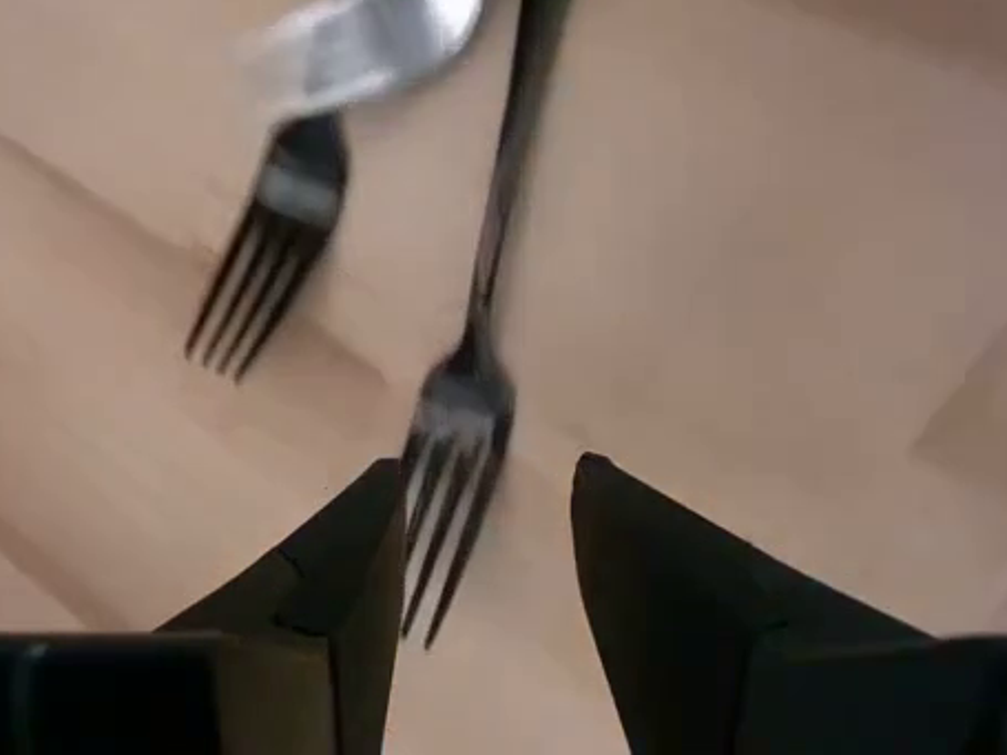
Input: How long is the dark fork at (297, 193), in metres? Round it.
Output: I'd guess 0.08 m.
